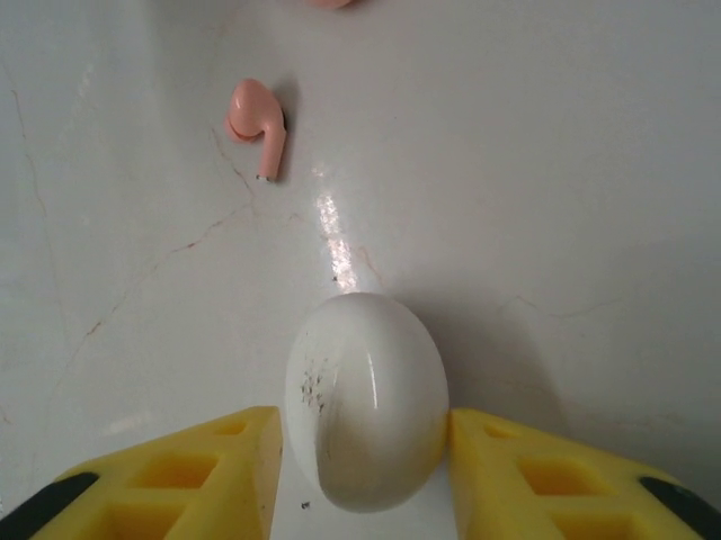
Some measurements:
[request] The white disc located at x=366, y=398 is how far from the camera?
A) 3.3 cm
B) 8.8 cm
C) 14.6 cm
D) 5.4 cm
[reply] B
[request] Who's closer to the camera, the earbud located at x=256, y=116 or point x=186, y=408?
A) the earbud located at x=256, y=116
B) point x=186, y=408
[reply] A
[request] Estimate the real-world distance between the earbud located at x=256, y=116 and the white disc located at x=366, y=398.
A) 15.4 cm
B) 3.6 cm
C) 9.5 cm
D) 5.9 cm
[reply] C
[request] Quick one: point x=348, y=433 nearer the lens than point x=404, y=146?
A) Yes
B) No
[reply] A
[request] How far off is point x=558, y=123 from whoever took this picture?
A) 37.5 cm
B) 10.0 cm
C) 19.4 cm
D) 5.1 cm
[reply] B
[request] Compute the norm of the vector from point x=404, y=146 to point x=186, y=408.
A) 19.1 cm
B) 29.6 cm
C) 12.3 cm
D) 8.0 cm
[reply] C
